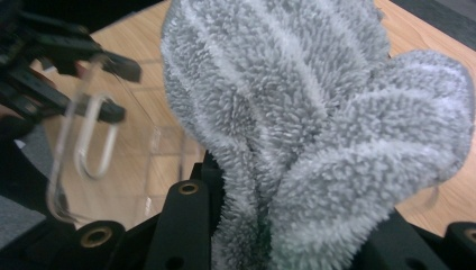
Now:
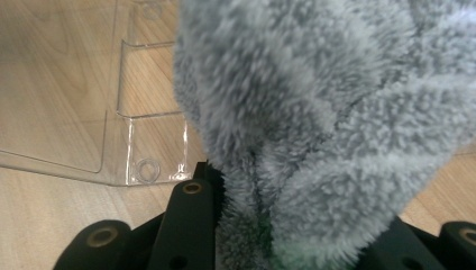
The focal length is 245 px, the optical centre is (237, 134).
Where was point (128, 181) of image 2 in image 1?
hidden
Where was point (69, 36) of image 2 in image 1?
[136, 138]
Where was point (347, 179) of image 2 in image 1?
moved
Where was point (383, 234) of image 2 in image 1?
on the gripper
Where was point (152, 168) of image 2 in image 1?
hidden
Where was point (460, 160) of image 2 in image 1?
hidden
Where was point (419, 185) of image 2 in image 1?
on the gripper
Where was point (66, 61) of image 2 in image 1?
[135, 153]
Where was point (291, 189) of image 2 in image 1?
moved
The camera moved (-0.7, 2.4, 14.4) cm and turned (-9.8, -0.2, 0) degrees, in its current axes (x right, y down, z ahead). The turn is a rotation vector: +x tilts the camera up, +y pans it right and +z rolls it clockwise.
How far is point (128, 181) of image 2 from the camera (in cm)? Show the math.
In image 1: hidden, so can't triangulate
Estimated depth ~ 15.1 cm
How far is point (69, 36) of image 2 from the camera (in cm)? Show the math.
In image 1: (136, 138)
Lens distortion: small
Without the rotation = (136, 138) rotated by (9.8, 0.2, 0) degrees = (136, 96)
Parallax in x = 136 - 69 = 67 px
Pixels from centre = 136 - 237 = -101 px
Depth = (focal length * move right - pixels from centre * move ahead) / parallax = (245 * (-0.7) - (-101) * 14.4) / 67 = (-171.5 - (-1454.4)) / 67 = 1282.9 / 67 = 19.1 cm
